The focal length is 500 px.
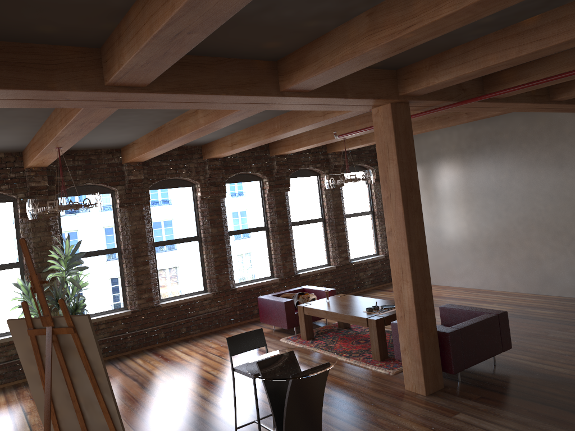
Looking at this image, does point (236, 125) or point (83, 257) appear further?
point (83, 257)

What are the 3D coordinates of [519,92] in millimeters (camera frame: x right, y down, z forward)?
(2710, -1164, 5806)

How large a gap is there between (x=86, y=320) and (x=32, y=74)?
1.67m

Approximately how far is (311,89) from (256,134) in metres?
3.24

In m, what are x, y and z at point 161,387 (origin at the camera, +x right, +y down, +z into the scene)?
(-1.61, 2.50, 6.37)

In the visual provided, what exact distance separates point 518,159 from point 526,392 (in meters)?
5.15

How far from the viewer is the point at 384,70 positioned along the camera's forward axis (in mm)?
5029

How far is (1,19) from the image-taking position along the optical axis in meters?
2.83

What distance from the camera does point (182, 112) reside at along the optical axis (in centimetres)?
598

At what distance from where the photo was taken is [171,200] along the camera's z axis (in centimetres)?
900

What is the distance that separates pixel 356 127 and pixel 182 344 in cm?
460

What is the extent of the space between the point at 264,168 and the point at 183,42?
710 centimetres

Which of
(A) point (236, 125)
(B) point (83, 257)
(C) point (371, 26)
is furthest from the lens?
(B) point (83, 257)

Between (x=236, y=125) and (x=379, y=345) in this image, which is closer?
(x=379, y=345)

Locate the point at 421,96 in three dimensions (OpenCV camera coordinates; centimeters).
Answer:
(143, -103, 531)

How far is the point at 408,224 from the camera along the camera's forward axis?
521cm

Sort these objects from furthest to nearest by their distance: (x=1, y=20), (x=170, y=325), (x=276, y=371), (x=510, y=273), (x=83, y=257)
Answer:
(x=510, y=273) → (x=170, y=325) → (x=83, y=257) → (x=276, y=371) → (x=1, y=20)

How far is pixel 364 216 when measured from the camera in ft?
37.8

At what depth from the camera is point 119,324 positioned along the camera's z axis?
8137 mm

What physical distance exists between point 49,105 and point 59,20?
93cm

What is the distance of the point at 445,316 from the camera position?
640 centimetres

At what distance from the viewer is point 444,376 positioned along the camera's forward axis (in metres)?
5.63

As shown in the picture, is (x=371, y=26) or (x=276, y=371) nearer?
(x=371, y=26)
